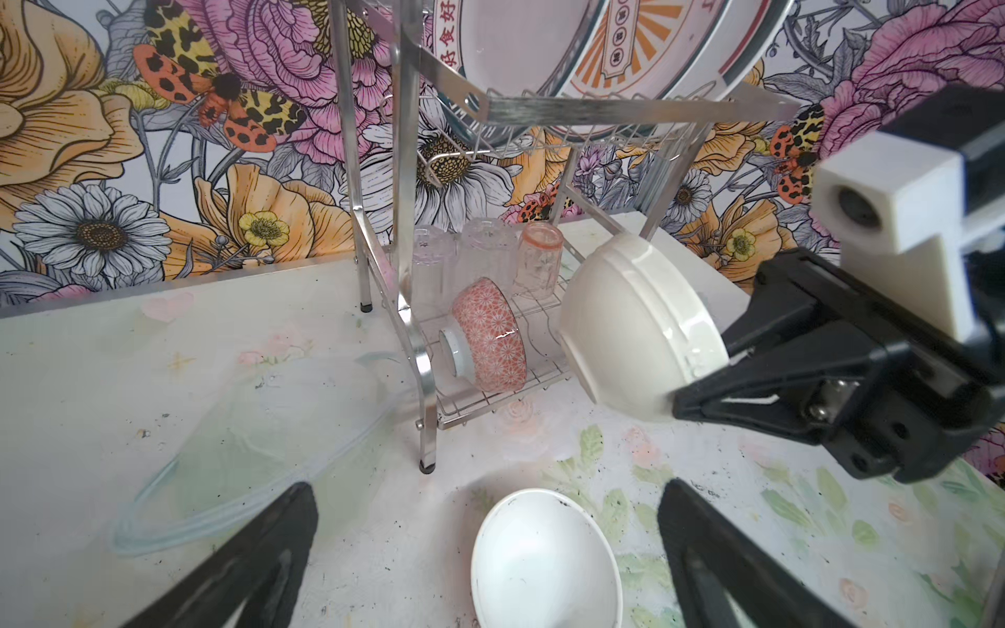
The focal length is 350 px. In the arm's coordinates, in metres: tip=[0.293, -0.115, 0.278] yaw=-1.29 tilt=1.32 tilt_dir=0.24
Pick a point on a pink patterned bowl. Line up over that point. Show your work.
Pink patterned bowl: pixel (487, 347)
Spot straight below the gripper: below the image
Gap right in the image ≈ 0.022 m
Gap up in the image ≈ 0.177 m
Image right, in the arm's axes = (cos(yaw), sin(yaw)) = (cos(-1.29), sin(-1.29)) = (0.277, -0.961)
Image up, in the arm's axes = (-sin(yaw), cos(yaw)) = (0.961, 0.277)
Move = gap right × image right + gap up × image up = 0.022 × (0.277, -0.961) + 0.177 × (0.961, 0.277) = (0.176, 0.028) m
New position = tip + move = (0.293, -0.115) + (0.176, 0.028) = (0.469, -0.087) m
Length of the move = √(0.176² + 0.028²) = 0.178 m
Lined up already (within 0.02 m)? 0.178 ≥ 0.02, so no
